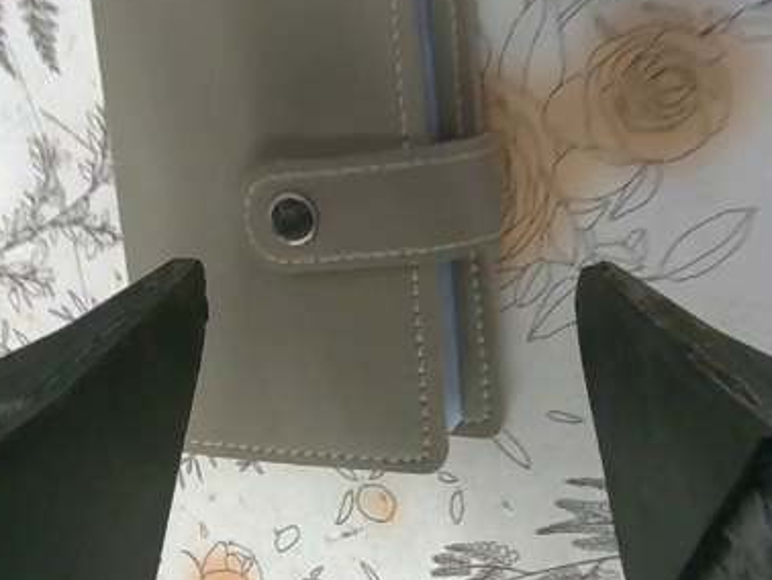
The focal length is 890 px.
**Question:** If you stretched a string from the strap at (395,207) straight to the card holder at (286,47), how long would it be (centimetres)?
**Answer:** About 3.8 centimetres apart.

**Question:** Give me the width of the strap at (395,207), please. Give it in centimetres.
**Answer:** I'd estimate 2.1 centimetres.

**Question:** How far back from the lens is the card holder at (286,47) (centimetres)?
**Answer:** Roughly 17.2 centimetres from the viewpoint.

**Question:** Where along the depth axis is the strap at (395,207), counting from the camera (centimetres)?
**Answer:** Looks like 16.4 centimetres.

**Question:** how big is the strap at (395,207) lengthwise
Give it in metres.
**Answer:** Roughly 0.049 metres.

